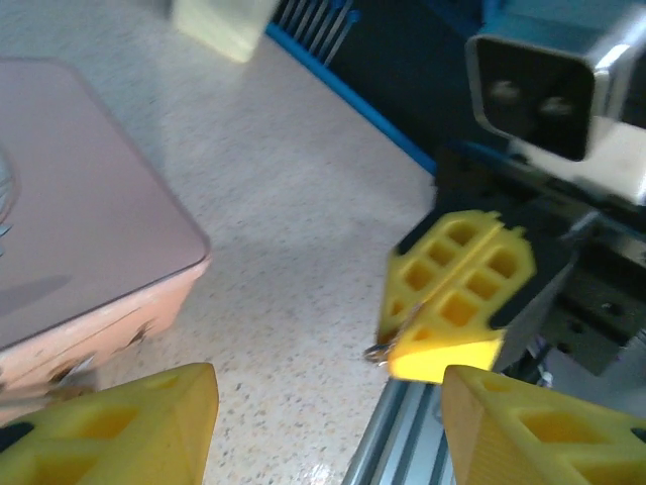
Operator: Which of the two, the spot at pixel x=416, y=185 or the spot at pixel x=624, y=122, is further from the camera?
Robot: the spot at pixel x=416, y=185
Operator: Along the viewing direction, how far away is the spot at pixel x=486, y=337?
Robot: 12.3 centimeters
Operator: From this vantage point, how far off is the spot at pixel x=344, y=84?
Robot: 69.8 centimeters
